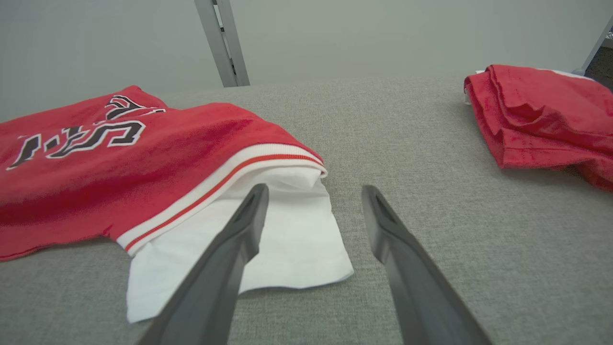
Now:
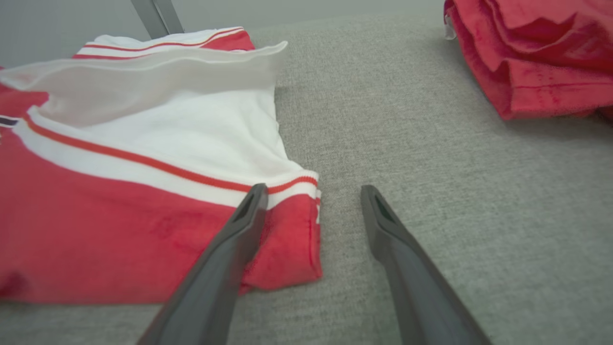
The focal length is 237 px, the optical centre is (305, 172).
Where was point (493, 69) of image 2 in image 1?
[494, 133]
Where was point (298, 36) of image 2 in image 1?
[351, 92]
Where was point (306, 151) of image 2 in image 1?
[363, 176]
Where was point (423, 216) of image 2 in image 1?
[439, 223]
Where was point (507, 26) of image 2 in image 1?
[506, 104]
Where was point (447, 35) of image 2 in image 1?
[466, 101]
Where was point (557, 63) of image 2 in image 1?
[535, 134]
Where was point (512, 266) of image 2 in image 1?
[493, 256]
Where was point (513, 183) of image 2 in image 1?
[501, 209]
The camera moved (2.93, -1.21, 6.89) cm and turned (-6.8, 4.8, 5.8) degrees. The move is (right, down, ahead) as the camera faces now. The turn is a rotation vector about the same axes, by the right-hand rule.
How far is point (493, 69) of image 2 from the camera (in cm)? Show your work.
Match in image 1: (494, 133)
Lens distortion: small
Corrected for the turn = (494, 133) rotated by (6.8, -4.8, -5.8) degrees = (463, 89)
Parallax in x = 463 - 493 = -30 px
Pixels from centre = 463 - 305 = 158 px
Depth = (focal length * move right - pixels from centre * move ahead) / parallax = (237 * 2.93 - 158 * 6.89) / (-30) = (694.41 - 1088.62) / (-30) = -394.21 / (-30) = 13.1 cm
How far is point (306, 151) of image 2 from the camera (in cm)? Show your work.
Match in image 1: (363, 176)
Lens distortion: small
Corrected for the turn = (363, 176) rotated by (6.8, -4.8, -5.8) degrees = (341, 143)
Parallax in x = 341 - 306 = 35 px
Pixels from centre = 341 - 305 = 36 px
Depth = (focal length * move right - pixels from centre * move ahead) / parallax = (237 * 2.93 - 36 * 6.89) / 35 = (694.41 - 248.04) / 35 = 446.37 / 35 = 12.8 cm
